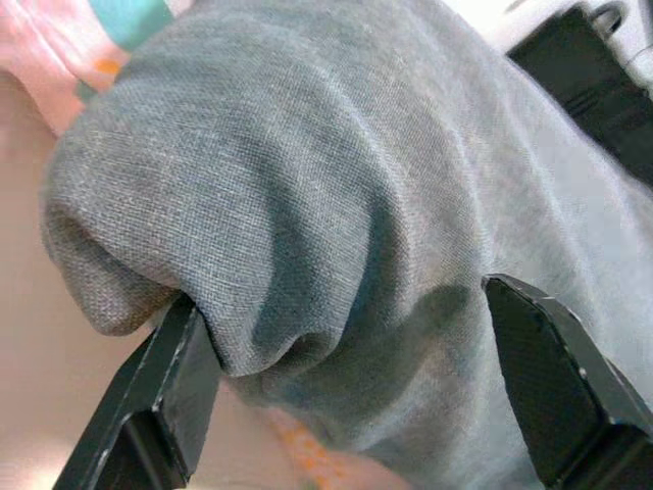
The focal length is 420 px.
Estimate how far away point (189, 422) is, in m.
0.077
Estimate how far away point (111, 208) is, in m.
0.082
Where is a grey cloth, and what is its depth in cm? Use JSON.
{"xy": [338, 204], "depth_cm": 9.7}
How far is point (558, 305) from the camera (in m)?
0.089
